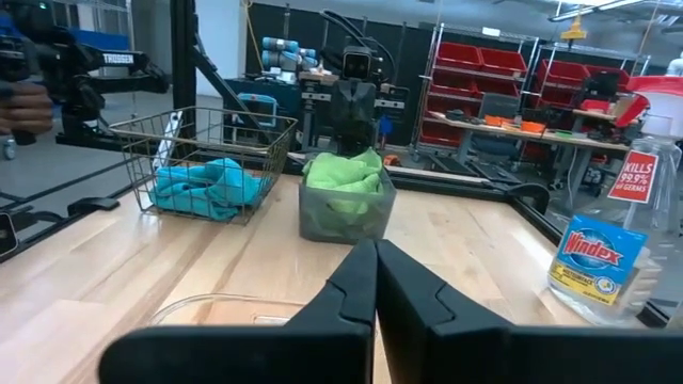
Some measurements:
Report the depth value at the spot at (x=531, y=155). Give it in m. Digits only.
3.75
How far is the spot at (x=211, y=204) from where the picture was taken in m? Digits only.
0.50
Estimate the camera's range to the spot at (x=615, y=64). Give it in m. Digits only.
4.12
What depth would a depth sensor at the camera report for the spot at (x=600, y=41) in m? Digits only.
4.05
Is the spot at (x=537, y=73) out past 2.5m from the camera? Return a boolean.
True
